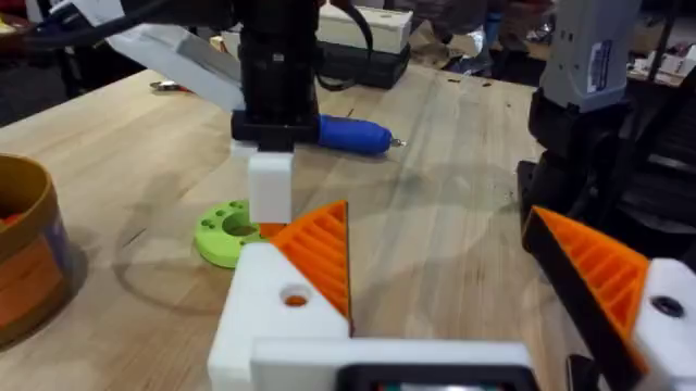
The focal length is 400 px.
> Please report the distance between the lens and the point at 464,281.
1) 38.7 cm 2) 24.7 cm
1
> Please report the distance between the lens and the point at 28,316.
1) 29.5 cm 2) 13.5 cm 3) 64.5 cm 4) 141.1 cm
1
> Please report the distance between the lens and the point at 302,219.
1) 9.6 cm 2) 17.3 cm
2
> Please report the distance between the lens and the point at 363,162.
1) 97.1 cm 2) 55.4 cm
2
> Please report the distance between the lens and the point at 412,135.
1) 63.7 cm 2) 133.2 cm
1
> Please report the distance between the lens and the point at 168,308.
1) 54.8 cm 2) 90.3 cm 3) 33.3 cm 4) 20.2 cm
3
